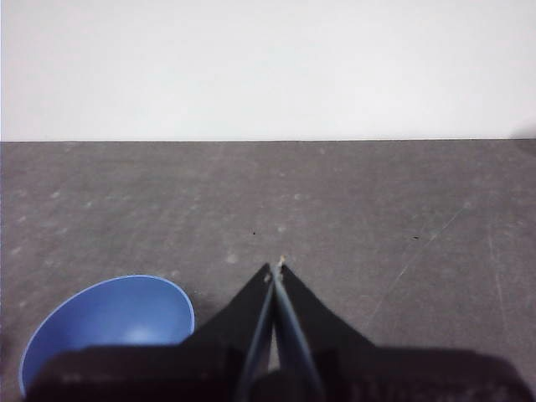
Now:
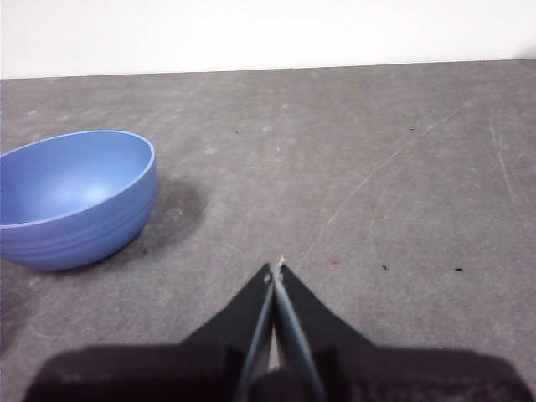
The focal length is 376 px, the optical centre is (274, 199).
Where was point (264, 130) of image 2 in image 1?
[279, 230]
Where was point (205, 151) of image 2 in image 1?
[227, 258]
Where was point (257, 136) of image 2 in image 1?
[274, 239]
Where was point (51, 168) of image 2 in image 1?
[95, 309]
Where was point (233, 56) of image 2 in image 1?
[244, 128]
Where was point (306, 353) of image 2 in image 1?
on the gripper
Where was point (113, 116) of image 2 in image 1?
[135, 205]
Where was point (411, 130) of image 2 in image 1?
[416, 238]
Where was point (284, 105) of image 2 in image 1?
[296, 196]
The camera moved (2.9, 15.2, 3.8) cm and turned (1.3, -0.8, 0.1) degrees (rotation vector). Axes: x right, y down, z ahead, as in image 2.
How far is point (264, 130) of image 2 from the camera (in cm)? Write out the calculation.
In image 1: (279, 230)
Lens distortion: small
Without the rotation = (279, 230) rotated by (-1.3, 0.8, -0.1) degrees = (284, 239)
Shift in y = 239 − 130 = 109 px
Pixels from centre = 239 − 199 = 40 px
Depth = (focal length × move down − pixels from centre × move ahead) / shift = (376 × 15.2 − 40 × 3.8) / 109 = (5715.2 − 152) / 109 = 5563.2 / 109 = 51.0 cm
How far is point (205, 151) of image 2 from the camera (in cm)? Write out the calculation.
In image 1: (227, 258)
Lens distortion: small
Without the rotation = (227, 258) rotated by (-1.3, 0.8, -0.1) degrees = (232, 267)
Shift in y = 267 − 151 = 116 px
Pixels from centre = 267 − 199 = 68 px
Depth = (focal length × move down − pixels from centre × move ahead) / shift = (376 × 15.2 − 68 × 3.8) / 116 = (5715.2 − 258.4) / 116 = 5456.8 / 116 = 47.0 cm
